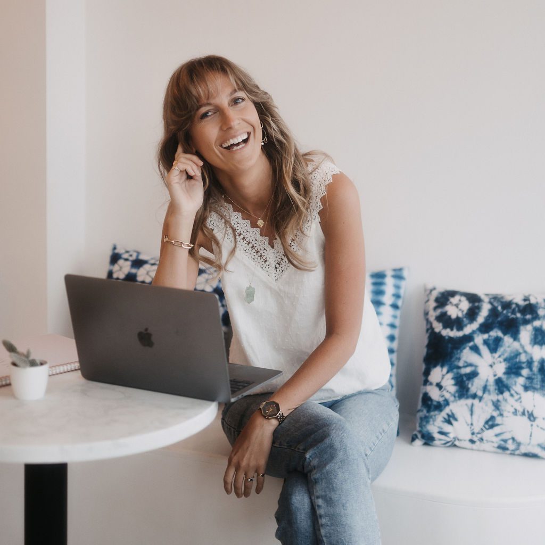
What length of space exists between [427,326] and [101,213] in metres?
1.39

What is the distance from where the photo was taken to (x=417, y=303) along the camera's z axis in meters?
2.04

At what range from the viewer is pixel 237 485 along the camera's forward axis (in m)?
1.29

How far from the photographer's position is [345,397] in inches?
60.7

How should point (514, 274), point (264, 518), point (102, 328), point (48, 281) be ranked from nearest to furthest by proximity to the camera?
1. point (102, 328)
2. point (264, 518)
3. point (514, 274)
4. point (48, 281)

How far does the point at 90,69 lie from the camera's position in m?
2.47

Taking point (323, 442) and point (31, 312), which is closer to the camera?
point (323, 442)

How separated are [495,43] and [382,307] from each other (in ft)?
2.92

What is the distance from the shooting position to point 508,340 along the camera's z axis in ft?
5.71

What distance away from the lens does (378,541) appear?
3.81 ft

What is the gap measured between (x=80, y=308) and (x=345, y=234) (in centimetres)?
65

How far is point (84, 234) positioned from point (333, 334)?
1.50 m

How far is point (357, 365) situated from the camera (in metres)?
1.53

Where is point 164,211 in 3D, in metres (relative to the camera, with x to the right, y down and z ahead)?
(-0.43, -0.24, 2.42)

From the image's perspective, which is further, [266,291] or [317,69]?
[317,69]

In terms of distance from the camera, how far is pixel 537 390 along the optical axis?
168 cm

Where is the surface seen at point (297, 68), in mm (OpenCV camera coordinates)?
(86, -712, 2141)

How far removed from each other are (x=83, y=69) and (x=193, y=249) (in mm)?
1276

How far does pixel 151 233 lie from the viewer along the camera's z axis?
2422 millimetres

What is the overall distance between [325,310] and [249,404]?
0.29 meters

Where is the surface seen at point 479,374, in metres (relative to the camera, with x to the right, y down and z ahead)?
(0.58, 0.29, 1.73)

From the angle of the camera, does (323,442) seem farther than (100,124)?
No

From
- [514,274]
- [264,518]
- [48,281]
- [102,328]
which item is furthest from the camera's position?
[48,281]
